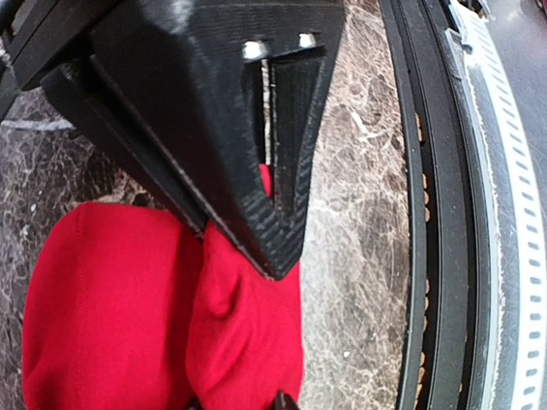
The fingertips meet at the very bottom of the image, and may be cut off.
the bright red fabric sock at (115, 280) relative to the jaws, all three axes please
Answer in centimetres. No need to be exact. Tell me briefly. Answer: 4 cm left, 3 cm up and 2 cm forward.
